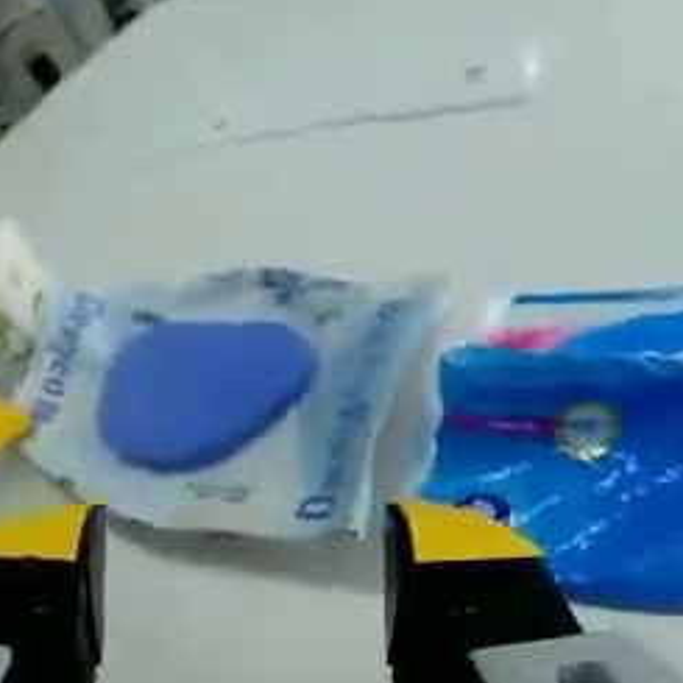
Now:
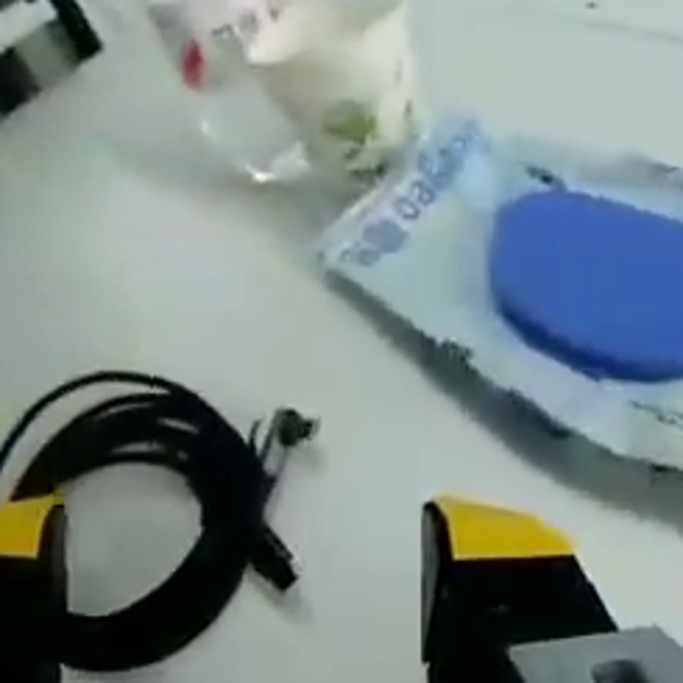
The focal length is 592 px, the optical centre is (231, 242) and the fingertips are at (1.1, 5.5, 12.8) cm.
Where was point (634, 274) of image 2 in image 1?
[195, 383]
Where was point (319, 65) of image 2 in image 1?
out of view
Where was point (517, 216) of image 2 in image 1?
[122, 361]
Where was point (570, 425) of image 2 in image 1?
[139, 517]
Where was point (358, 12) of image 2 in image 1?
out of view
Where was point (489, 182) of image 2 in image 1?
[105, 339]
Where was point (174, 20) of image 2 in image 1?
out of view
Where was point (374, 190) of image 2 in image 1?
[30, 374]
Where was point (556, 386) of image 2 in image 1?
[135, 490]
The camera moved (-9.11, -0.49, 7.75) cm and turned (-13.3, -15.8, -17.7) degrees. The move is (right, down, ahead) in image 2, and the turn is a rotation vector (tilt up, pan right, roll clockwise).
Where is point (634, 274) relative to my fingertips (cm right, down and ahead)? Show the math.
Match in image 1: (195, 383)
Lens distortion: too large to triangulate
Depth ≈ 16.3 cm
Right of the camera ≈ 13.3 cm
Down from the camera ≈ 1.1 cm
Offset = (right, down, depth) − fingertips = (13.3, 1.1, 16.3) − (1.1, 5.5, 12.8) = (12.2, -4.4, 3.5) cm
If I closed now, would that point be between the fingertips? no
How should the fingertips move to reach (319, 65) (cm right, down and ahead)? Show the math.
Match in image 1: out of view, so can't triangulate
Depth ≈ 22.5 cm
Right of the camera ≈ 3.4 cm
Down from the camera ≈ -7.0 cm
Offset = (right, down, depth) − fingertips = (3.4, -7.0, 22.5) − (1.1, 5.5, 12.8) = (2.3, -12.5, 9.7) cm
If I closed now, would that point be between the fingertips? no
